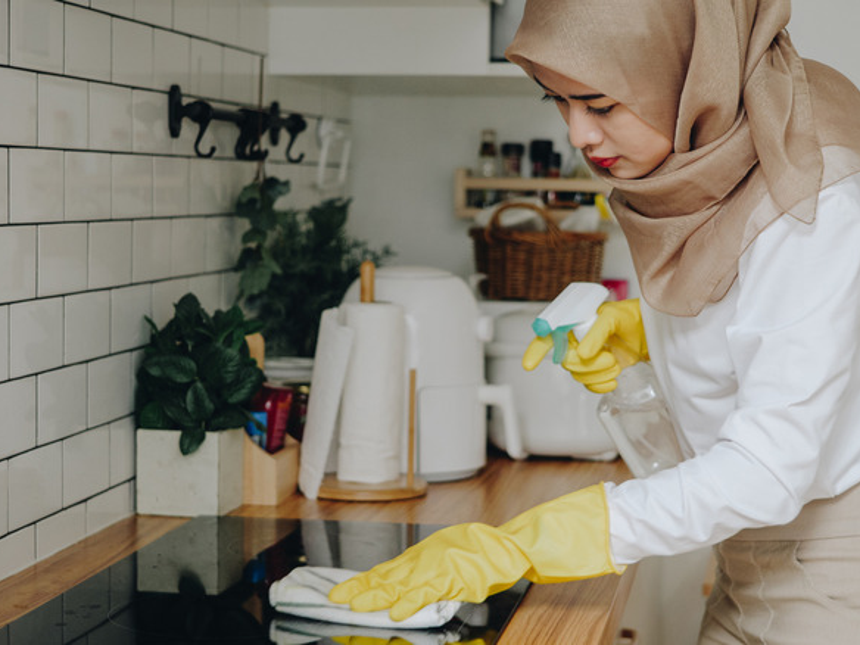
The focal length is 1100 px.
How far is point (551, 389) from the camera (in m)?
1.761
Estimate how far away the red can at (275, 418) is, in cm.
153.0
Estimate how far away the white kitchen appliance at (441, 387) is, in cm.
164.0
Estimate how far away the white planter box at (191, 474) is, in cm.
141.3
